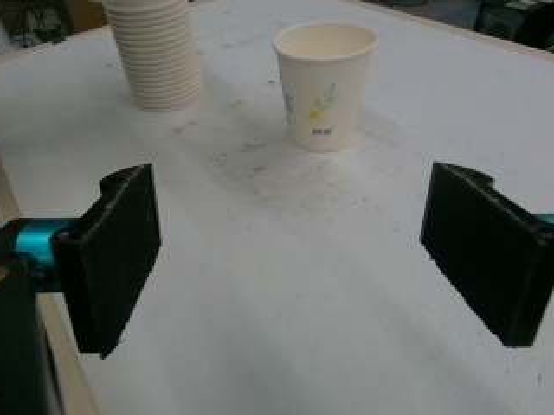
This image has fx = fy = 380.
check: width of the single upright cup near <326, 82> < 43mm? no
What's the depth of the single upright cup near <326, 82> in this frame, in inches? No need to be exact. About 10in.
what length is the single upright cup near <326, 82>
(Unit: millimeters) About 99mm, I think.
